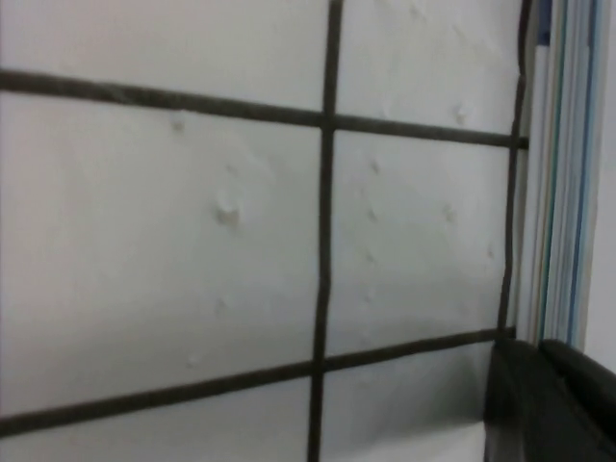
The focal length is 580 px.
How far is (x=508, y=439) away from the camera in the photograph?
10.0 centimetres

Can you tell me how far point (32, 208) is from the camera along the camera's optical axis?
102mm

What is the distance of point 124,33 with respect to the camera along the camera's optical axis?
4.20 inches

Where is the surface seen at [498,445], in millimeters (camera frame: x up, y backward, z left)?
(-38, -107, -35)

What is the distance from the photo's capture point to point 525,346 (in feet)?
0.357

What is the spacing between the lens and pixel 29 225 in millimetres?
102

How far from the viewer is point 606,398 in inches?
3.45

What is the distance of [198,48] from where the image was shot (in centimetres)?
11.4

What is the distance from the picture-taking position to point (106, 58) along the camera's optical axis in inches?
4.15

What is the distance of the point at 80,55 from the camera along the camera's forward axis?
0.103 metres

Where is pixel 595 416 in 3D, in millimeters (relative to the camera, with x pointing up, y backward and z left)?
(-26, -85, -42)
